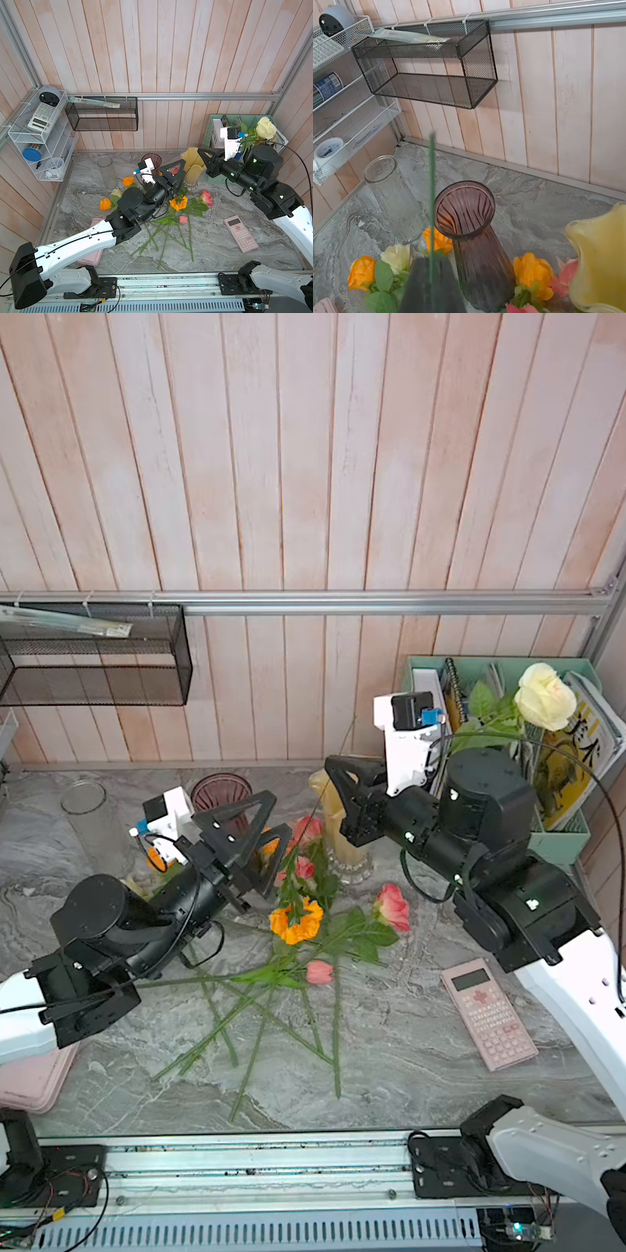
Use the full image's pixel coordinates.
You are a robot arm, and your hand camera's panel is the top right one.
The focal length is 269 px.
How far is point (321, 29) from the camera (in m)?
0.713
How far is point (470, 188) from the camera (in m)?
0.443
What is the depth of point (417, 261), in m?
0.086
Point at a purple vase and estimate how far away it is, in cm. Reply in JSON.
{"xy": [470, 246], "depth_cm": 41.4}
